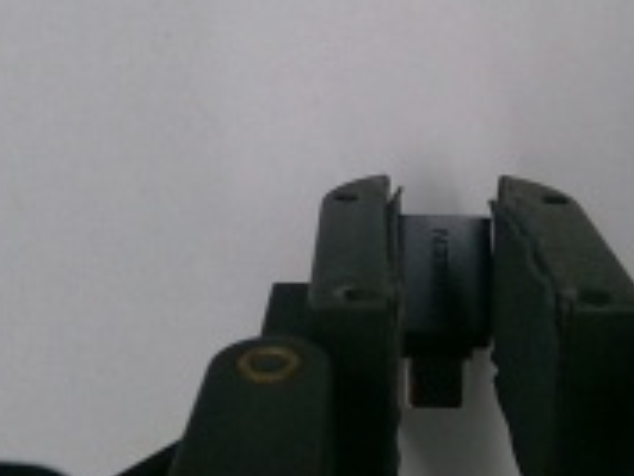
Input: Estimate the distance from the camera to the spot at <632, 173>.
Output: about 12.0 cm
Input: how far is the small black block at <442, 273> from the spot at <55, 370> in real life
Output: about 6.6 cm
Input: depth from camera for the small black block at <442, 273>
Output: about 9.5 cm
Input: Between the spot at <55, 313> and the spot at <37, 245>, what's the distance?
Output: about 1.2 cm
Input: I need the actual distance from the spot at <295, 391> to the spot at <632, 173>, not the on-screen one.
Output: about 8.0 cm
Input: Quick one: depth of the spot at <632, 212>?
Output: about 11.9 cm
